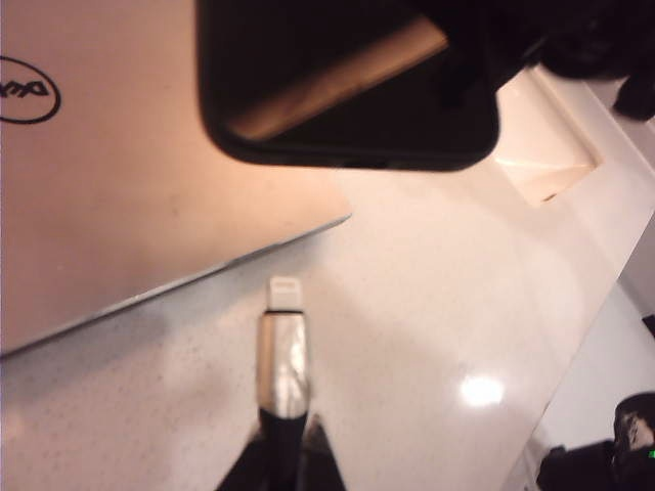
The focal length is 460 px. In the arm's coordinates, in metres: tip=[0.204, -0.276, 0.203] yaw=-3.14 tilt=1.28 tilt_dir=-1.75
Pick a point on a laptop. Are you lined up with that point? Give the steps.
Laptop: at (126, 207)
Going straight down, the gripper lands at: (290, 432)
Offset right in the image ≈ -0.046 m
Offset up in the image ≈ 0.120 m
Image right, in the arm's axes = (cos(yaw), sin(yaw)) = (cos(-3.14), sin(-3.14)) = (-1.000, -0.002)
Image up, in the arm's axes = (-sin(yaw), cos(yaw)) = (0.002, -1.000)
Move = offset right * image right + offset up * image up = -0.046 * (-1.000, -0.002) + 0.120 * (0.002, -1.000) = (0.046, -0.120) m
New position = tip + move = (0.204, -0.276) + (0.046, -0.120) = (0.250, -0.396) m
Length of the move = sqrt(0.046^2 + (-0.120)^2) = 0.129 m
Lined up (within 0.02 m)? 0.129 >= 0.02, so no
